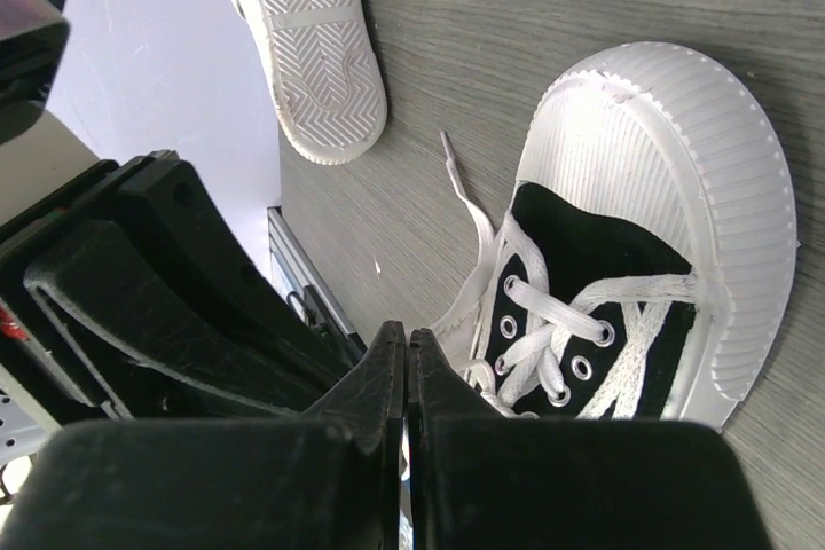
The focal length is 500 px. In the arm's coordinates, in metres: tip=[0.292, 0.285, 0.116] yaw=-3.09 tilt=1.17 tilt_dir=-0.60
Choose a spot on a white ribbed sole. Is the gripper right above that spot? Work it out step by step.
White ribbed sole: pixel (670, 86)
Where the gripper would land: (541, 305)
Error right in the image: about 0.029 m
Error up in the image: about 0.071 m
Image right, in the arm's axes = (cos(yaw), sin(yaw)) = (cos(-3.09), sin(-3.09)) = (-0.999, -0.052)
Image up, in the arm's axes = (-sin(yaw), cos(yaw)) = (0.052, -0.999)
Move = error right * image right + error up * image up = 0.029 * (-0.999, -0.052) + 0.071 * (0.052, -0.999) = (-0.025, -0.072) m
Goal = tip + move = (0.292, 0.285) + (-0.025, -0.072) = (0.267, 0.213) m
Distance to move = sqrt((-0.025)^2 + (-0.072)^2) = 0.076 m
Lined up (within 0.02 m)? 0.076 >= 0.02, so no
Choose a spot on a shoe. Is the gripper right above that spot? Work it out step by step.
Shoe: pixel (613, 315)
Where the gripper would land: (541, 305)
Error right in the image: about 0.024 m
Error up in the image: about 0.003 m
Image right, in the arm's axes = (cos(yaw), sin(yaw)) = (cos(-3.09), sin(-3.09)) = (-0.999, -0.052)
Image up, in the arm's axes = (-sin(yaw), cos(yaw)) = (0.052, -0.999)
Move = error right * image right + error up * image up = 0.024 * (-0.999, -0.052) + 0.003 * (0.052, -0.999) = (-0.024, -0.004) m
Goal = tip + move = (0.292, 0.285) + (-0.024, -0.004) = (0.268, 0.281) m
Distance to move = sqrt((-0.024)^2 + (-0.004)^2) = 0.024 m
Lined up (within 0.02 m)? 0.024 >= 0.02, so no
